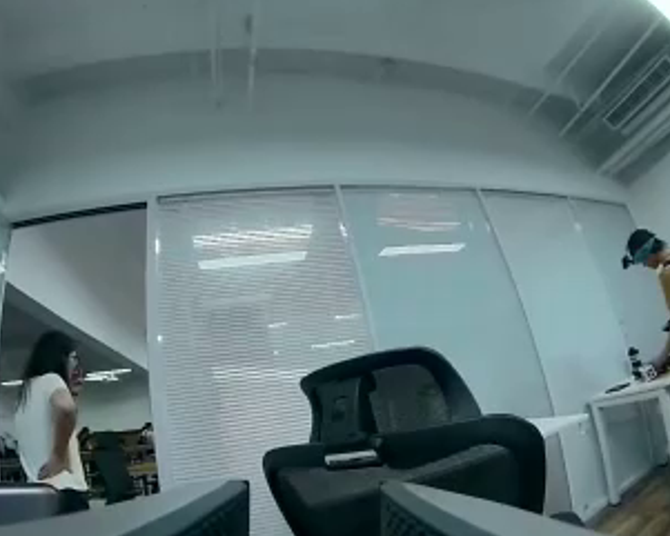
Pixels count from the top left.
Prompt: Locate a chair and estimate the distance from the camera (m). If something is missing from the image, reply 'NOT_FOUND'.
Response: x=388, y=396, 0.5 metres

